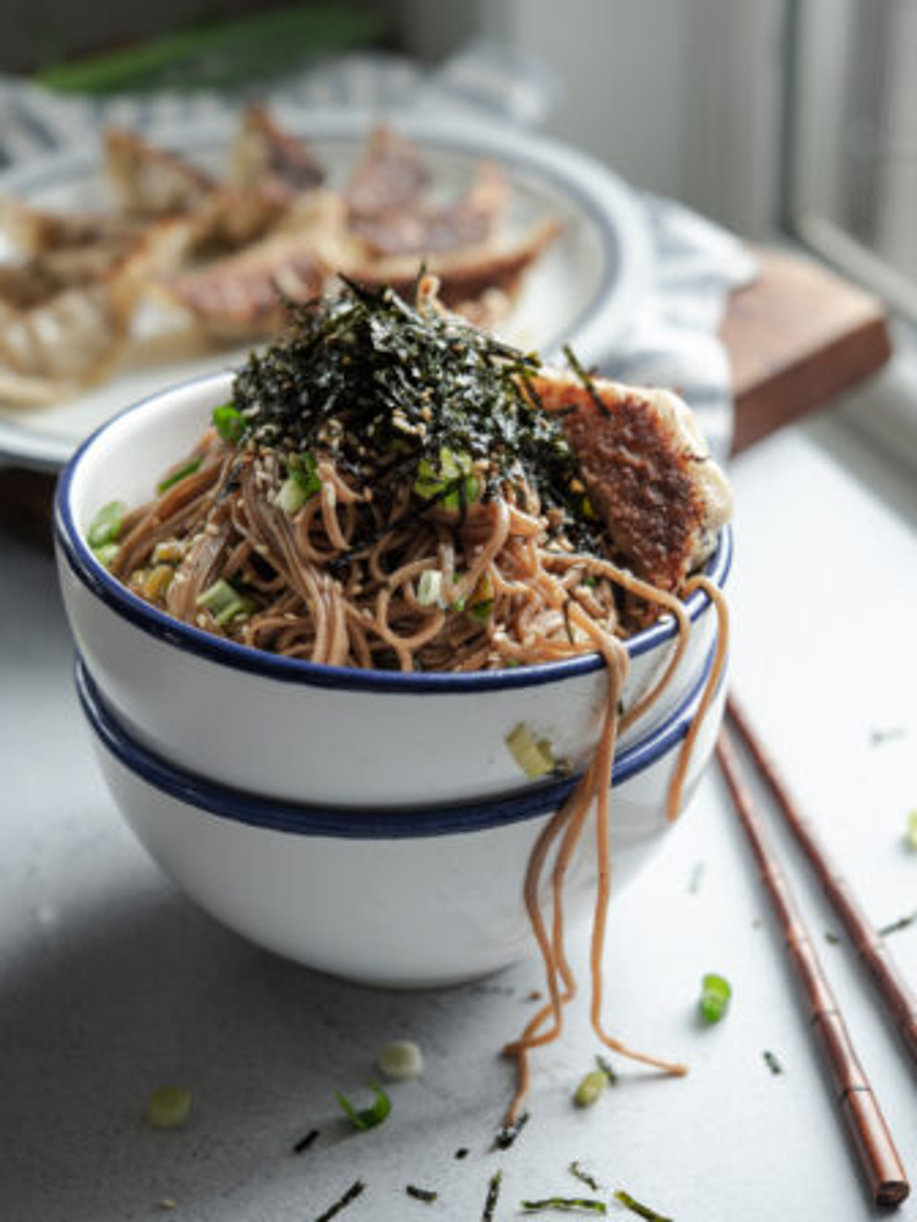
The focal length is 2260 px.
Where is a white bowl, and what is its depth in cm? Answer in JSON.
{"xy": [301, 696], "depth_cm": 44.6}
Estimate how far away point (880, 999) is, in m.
0.527
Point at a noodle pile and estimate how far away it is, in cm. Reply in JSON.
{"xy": [413, 549], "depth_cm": 48.4}
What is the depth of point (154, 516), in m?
0.515
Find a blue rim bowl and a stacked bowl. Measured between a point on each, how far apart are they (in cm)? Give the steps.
Blue rim bowl: at (317, 669), depth ≈ 44.3 cm
Stacked bowl: at (350, 756), depth ≈ 45.2 cm
Difference across the image ≈ 1.9 cm
Depth difference = 45.2 − 44.3 = 0.9 cm
Total distance = √(difference across the image² + depth difference²) = √(1.9² + 0.9²) = 2.1 cm
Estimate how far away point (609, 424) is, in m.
0.508
